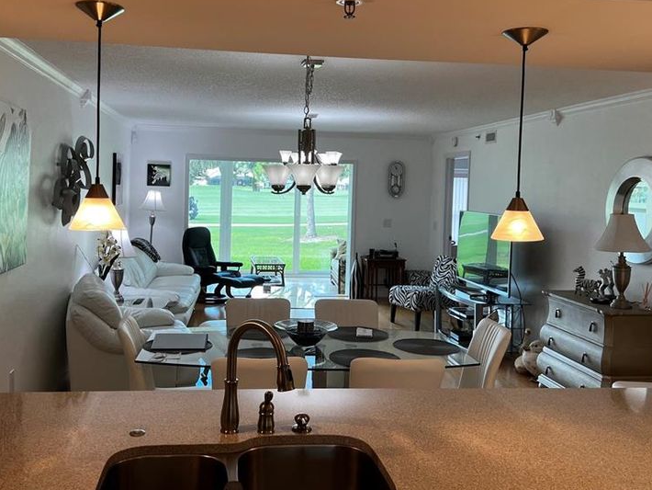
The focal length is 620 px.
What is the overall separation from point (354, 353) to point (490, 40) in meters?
1.96

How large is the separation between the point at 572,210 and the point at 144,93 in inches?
161

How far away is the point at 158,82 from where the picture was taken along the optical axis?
4979mm

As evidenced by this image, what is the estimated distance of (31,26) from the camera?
6.52 feet

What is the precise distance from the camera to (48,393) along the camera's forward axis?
2.16 metres

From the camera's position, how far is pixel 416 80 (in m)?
4.67

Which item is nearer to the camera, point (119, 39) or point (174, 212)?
point (119, 39)

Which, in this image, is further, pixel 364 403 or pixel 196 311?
pixel 196 311

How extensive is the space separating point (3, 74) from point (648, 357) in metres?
4.63

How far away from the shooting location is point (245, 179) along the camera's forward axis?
9924mm

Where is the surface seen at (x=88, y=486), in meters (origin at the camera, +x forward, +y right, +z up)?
(1.54, -0.58, -0.59)

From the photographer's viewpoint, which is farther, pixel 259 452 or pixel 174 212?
pixel 174 212

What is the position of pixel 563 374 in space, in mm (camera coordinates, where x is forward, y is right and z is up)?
(4999, 1829, -995)

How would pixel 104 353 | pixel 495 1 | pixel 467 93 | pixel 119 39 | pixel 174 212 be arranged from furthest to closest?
pixel 174 212
pixel 467 93
pixel 104 353
pixel 119 39
pixel 495 1

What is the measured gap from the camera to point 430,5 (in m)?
1.68

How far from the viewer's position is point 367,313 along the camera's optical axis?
15.1 ft

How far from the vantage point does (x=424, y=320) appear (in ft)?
27.5

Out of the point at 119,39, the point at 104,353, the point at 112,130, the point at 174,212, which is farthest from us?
the point at 174,212

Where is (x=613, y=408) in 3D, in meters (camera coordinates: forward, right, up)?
(2.26, 1.00, -0.56)

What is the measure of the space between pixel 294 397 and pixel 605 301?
3.41 meters

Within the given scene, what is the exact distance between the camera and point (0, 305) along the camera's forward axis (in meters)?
3.56

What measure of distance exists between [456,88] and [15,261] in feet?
11.4

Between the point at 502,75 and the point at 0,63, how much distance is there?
324 centimetres
